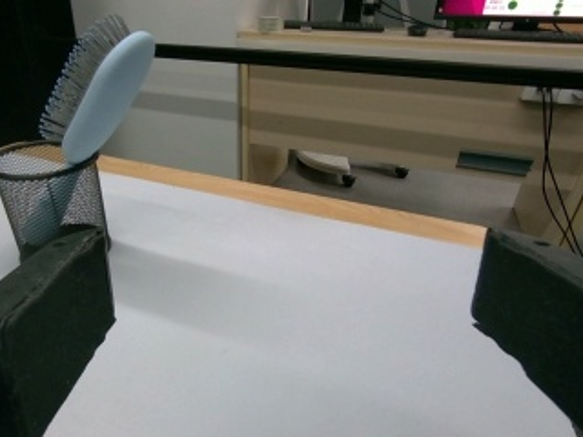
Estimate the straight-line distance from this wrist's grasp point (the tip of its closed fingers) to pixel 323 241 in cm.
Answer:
30.2

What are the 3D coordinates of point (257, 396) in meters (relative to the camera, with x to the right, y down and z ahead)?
(-0.021, 0.111, 0.245)

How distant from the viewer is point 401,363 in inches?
10.90

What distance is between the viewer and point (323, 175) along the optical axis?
2146mm

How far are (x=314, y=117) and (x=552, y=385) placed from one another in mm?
1445

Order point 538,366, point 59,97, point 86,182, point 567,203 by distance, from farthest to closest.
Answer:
point 567,203 > point 86,182 > point 59,97 > point 538,366

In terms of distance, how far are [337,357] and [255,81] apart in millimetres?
1338

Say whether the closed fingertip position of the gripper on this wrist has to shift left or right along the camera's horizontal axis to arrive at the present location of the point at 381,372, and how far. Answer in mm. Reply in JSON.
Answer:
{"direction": "right", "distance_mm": 61}

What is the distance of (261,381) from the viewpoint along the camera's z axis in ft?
0.83

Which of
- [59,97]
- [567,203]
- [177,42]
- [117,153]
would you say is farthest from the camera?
[117,153]

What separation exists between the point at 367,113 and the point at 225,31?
0.58m

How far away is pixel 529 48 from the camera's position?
1.16 metres

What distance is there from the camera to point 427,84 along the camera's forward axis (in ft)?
4.26

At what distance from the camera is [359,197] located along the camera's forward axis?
193.6 cm

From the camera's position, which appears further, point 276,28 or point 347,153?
point 347,153

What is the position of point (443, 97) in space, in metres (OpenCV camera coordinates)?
(0.480, -0.385, 1.301)

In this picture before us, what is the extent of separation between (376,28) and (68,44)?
3.572 ft

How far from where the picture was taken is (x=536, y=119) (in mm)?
1243

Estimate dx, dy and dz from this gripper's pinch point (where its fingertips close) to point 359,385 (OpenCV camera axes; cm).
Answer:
(4.5, 10.0, 14.5)

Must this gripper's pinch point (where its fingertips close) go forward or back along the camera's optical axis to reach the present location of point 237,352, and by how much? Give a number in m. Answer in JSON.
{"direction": "forward", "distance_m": 0.161}

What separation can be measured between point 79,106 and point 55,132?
38mm

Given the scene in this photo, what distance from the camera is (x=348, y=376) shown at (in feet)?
0.87

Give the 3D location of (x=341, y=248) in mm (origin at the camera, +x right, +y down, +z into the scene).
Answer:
(49, 30, 400)

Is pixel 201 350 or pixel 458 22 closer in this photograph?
pixel 201 350

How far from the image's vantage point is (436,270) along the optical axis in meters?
0.38

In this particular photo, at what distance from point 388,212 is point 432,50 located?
905 mm

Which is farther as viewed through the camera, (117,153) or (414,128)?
(117,153)
